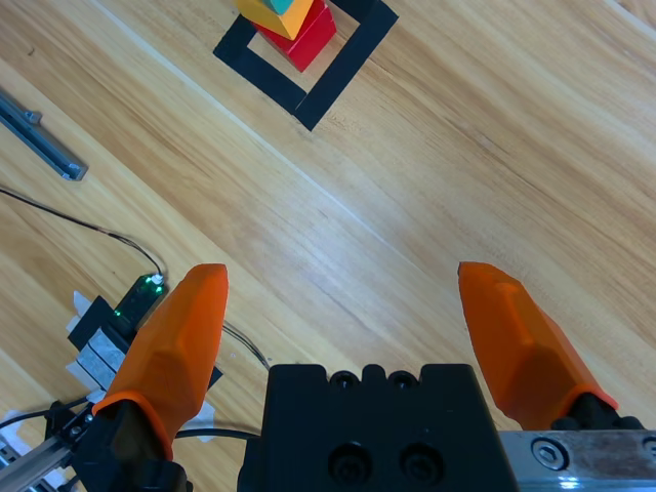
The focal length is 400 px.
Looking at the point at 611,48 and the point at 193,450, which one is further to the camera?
the point at 193,450

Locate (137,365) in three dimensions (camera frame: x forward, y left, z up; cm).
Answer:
(9.4, 4.5, -2.6)

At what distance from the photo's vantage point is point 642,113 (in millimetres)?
266

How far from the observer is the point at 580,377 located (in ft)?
0.304

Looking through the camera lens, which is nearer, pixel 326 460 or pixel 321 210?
pixel 326 460

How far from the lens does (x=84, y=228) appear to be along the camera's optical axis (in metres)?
0.353

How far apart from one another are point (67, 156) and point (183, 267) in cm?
14.0

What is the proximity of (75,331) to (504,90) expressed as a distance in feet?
1.350

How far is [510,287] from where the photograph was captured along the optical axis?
12.3 centimetres

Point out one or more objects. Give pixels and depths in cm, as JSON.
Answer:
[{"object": "tape rectangle", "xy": [338, 78], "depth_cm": 30.0}, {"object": "green light", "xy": [117, 313], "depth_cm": 34.2}, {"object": "metal rail", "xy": [40, 139], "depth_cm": 33.5}]

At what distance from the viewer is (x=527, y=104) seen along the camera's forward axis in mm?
278

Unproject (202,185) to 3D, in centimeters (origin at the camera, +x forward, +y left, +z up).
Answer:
(32.9, 10.3, 5.7)

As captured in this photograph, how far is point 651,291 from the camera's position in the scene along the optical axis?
0.278m

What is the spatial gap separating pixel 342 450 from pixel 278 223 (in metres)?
0.263

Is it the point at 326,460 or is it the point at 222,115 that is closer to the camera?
the point at 326,460

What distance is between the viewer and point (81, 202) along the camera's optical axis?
0.350 meters

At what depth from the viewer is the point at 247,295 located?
333 mm
